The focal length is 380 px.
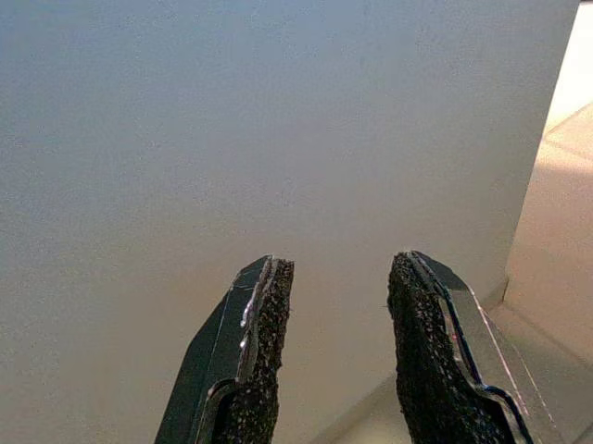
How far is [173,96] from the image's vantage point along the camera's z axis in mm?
237

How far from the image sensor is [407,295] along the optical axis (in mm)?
88

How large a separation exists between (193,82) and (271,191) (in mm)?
106

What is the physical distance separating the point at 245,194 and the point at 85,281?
0.130 m

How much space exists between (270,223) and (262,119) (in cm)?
9.2

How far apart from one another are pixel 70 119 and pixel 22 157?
0.034 metres

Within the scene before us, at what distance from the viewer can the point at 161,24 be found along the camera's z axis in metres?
0.215

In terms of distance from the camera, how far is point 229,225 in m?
0.306

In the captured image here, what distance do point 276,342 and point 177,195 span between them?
0.207 meters

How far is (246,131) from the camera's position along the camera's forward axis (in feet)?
0.900

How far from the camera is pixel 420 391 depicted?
0.248 feet

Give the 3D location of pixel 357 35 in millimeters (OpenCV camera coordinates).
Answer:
(43, -138, 284)

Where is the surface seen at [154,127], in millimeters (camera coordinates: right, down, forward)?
(-93, -58, 240)

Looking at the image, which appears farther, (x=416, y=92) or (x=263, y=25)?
(x=416, y=92)

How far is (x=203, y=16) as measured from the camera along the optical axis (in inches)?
8.81

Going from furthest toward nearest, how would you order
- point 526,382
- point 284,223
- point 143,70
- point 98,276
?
point 284,223, point 98,276, point 143,70, point 526,382

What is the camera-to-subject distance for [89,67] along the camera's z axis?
207mm

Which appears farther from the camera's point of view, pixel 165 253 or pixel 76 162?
pixel 165 253

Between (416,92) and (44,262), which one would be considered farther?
(416,92)

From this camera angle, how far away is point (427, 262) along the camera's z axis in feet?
0.314

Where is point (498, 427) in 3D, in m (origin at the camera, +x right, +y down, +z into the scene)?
(0.032, 0.034, 0.061)

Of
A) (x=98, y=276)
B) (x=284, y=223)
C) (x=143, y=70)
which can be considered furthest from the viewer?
(x=284, y=223)

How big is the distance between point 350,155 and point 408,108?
72 mm
